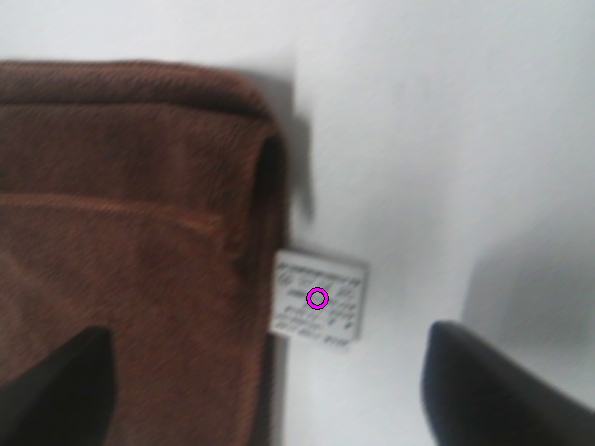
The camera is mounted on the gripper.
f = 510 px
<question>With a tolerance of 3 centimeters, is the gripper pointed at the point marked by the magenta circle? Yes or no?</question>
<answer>yes</answer>
